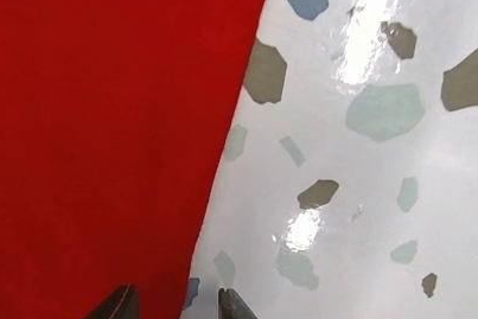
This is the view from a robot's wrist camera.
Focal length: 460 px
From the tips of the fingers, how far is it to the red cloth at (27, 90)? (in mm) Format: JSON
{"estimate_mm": 80}
